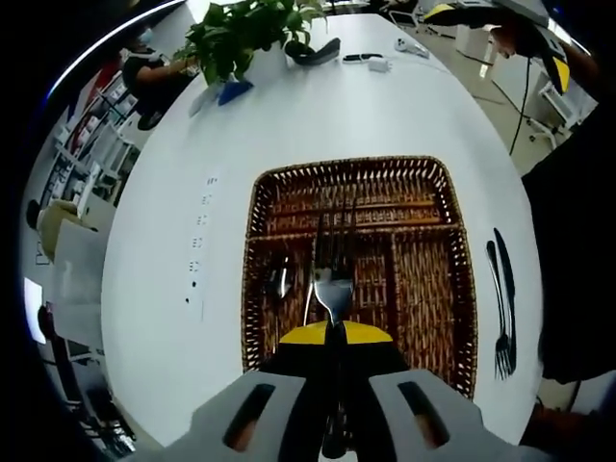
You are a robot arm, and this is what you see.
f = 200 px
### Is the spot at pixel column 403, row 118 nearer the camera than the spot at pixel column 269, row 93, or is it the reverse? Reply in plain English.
Pretty sure it's the spot at pixel column 403, row 118.

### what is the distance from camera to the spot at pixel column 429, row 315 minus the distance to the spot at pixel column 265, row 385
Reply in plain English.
The spot at pixel column 429, row 315 is farther by 15.5 centimeters.

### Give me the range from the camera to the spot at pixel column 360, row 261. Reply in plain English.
24.2 centimeters.

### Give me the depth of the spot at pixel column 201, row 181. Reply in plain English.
About 35.2 centimeters from the camera.

